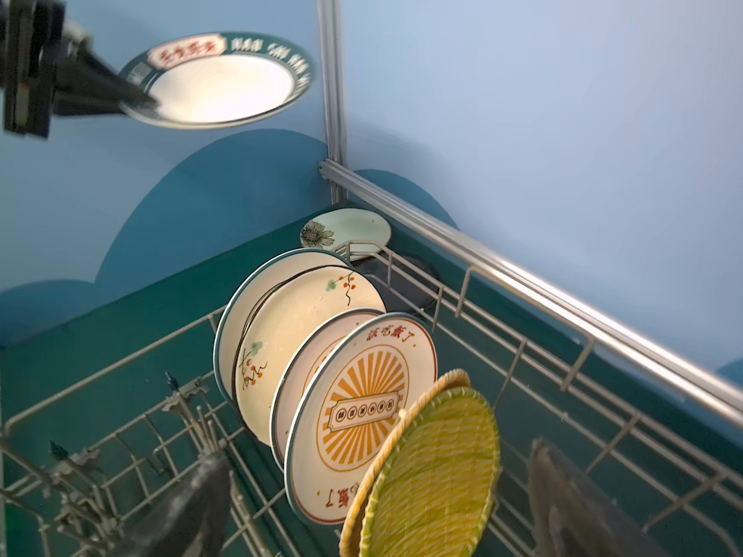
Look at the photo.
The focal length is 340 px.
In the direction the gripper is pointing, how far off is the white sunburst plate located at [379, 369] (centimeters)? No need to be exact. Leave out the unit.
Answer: 20
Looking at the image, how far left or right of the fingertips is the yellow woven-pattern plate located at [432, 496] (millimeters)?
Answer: 59 to the right
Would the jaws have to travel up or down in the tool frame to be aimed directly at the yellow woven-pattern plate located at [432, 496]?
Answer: down
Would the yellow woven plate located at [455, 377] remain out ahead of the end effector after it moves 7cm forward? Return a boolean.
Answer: true
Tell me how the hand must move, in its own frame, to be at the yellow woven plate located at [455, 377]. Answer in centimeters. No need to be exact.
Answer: 8 to the right, then 12 down, then 16 forward
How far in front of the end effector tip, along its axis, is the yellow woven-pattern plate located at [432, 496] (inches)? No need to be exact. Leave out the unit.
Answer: 5
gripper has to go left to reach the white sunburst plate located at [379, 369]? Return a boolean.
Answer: false
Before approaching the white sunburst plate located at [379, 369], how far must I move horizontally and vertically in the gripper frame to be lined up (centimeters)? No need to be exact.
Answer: 1 to the right, then 15 down
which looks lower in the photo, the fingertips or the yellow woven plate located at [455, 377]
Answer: the fingertips
